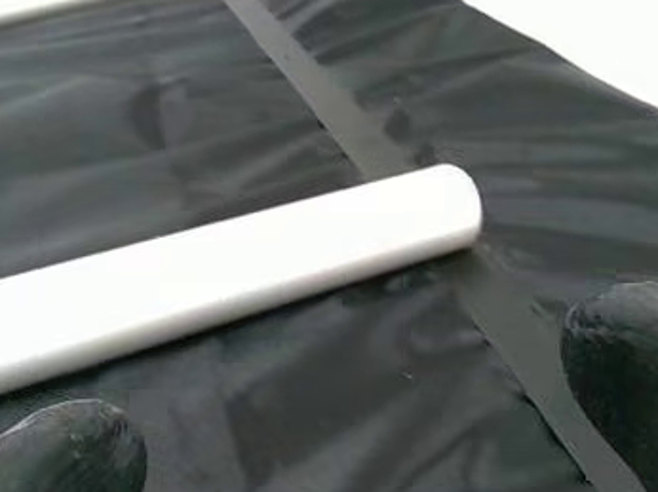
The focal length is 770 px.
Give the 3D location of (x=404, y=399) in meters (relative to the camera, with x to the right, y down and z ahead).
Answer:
(0.018, 0.038, 0.187)

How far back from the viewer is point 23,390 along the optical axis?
17.9 centimetres

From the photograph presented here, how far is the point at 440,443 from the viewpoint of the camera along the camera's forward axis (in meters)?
0.175

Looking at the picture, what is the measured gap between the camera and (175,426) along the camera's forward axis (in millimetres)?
175

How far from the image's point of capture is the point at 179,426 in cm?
17.6

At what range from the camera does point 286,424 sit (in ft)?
0.586

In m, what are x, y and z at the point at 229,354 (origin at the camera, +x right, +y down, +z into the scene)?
(-0.026, 0.028, 0.196)

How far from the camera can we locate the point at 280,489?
0.536 feet

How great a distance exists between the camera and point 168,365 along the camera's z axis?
190 mm

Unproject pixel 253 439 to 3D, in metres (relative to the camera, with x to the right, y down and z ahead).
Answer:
(-0.017, 0.045, 0.175)

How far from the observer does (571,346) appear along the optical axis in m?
0.106

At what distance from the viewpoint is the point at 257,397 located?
18.5cm
